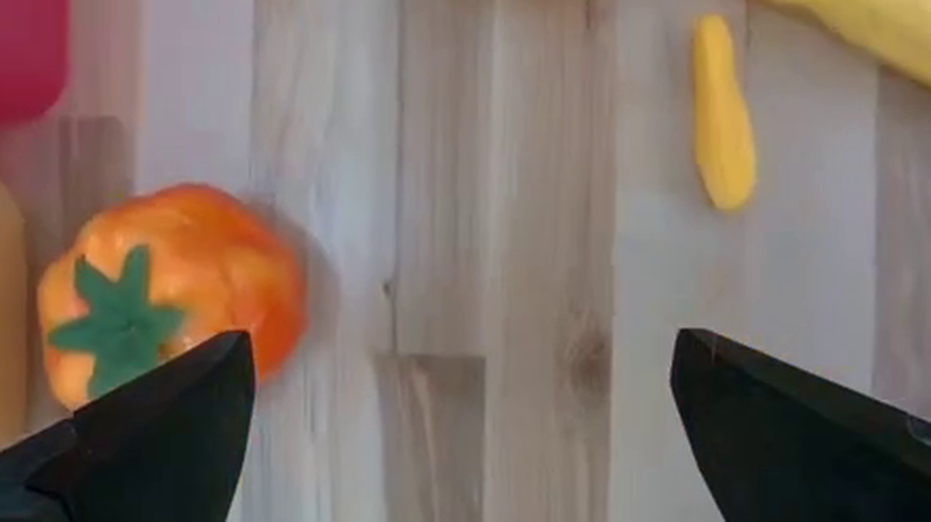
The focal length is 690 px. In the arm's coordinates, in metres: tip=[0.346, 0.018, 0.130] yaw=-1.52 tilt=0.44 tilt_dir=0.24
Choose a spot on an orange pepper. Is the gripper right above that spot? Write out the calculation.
Orange pepper: pixel (175, 251)
Going straight down, the gripper lands at: (464, 330)
Error right in the picture ≈ -0.080 m
Error up in the picture ≈ 0.024 m
Picture right, in the arm's axes = (cos(yaw), sin(yaw)) = (cos(-1.52), sin(-1.52)) = (0.051, -0.999)
Picture up, in the arm's axes = (-sin(yaw), cos(yaw)) = (0.999, 0.051)
Move = error right × picture right + error up × picture up = -0.080 × (0.051, -0.999) + 0.024 × (0.999, 0.051) = (0.020, 0.081) m
New position = tip + move = (0.346, 0.018) + (0.020, 0.081) = (0.366, 0.099) m
Distance to move = √(0.020² + 0.081²) = 0.083 m
Lined up (within 0.02 m)? 0.083 ≥ 0.02, so no
